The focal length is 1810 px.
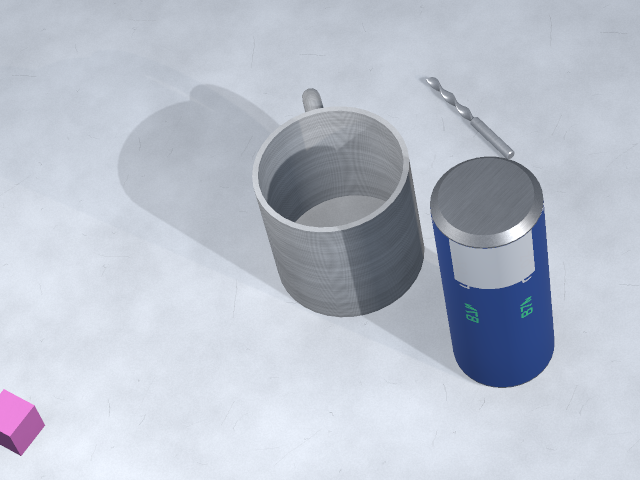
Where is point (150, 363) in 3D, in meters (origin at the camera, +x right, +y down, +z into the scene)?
(-0.092, 0.067, 0.979)

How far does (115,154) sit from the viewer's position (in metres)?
1.068

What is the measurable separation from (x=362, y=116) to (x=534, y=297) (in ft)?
0.482

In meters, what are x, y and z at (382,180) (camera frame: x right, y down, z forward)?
(0.034, -0.033, 0.998)

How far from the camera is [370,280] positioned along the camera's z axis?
953mm

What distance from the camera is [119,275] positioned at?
40.01 inches

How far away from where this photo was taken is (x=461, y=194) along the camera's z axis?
2.777 feet

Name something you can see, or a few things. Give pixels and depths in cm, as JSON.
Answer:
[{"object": "block", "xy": [18, 422], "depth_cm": 94.4}, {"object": "mug", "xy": [338, 189], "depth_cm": 101.5}]

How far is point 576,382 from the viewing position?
93.3 cm

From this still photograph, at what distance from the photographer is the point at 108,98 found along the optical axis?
109.5 centimetres

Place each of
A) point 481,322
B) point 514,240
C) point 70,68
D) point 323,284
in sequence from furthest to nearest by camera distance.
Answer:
point 70,68
point 323,284
point 481,322
point 514,240

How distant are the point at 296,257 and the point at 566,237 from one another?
0.503 feet

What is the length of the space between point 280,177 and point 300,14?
17.0 cm

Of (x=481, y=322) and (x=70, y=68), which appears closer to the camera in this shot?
(x=481, y=322)

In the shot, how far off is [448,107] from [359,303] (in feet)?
0.490

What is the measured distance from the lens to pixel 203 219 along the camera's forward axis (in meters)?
1.031

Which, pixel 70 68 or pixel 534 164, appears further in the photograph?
pixel 70 68

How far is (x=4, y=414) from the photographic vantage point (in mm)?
948
